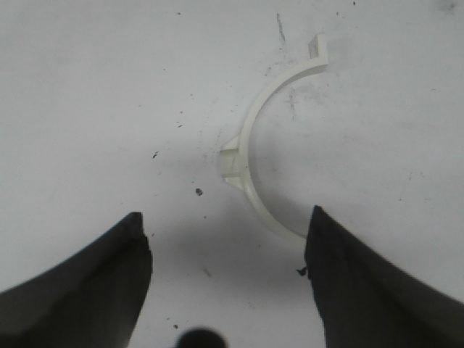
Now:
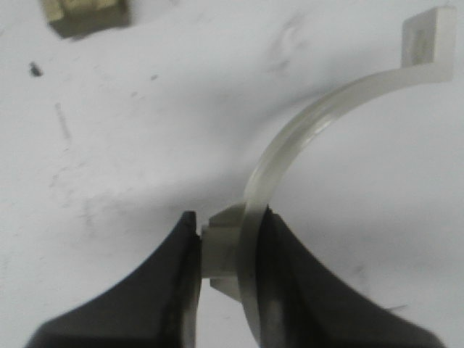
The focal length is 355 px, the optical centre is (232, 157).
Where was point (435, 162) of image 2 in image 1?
out of view
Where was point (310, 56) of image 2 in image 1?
out of view
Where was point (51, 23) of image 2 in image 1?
out of view
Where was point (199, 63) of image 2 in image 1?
out of view
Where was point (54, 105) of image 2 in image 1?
[276, 14]
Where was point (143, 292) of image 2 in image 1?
on the gripper
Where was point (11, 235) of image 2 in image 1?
[228, 112]
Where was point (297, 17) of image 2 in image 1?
out of view
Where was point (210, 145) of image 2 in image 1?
[393, 55]
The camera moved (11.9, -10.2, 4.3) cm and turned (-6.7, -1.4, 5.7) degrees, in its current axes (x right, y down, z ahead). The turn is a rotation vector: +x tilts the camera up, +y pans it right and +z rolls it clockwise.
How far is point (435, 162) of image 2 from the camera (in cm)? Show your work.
Same point in image 1: out of view, so can't triangulate
Depth ≈ 18.8 cm
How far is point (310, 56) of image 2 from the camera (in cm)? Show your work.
Same point in image 1: out of view, so can't triangulate
Depth ≈ 18.5 cm
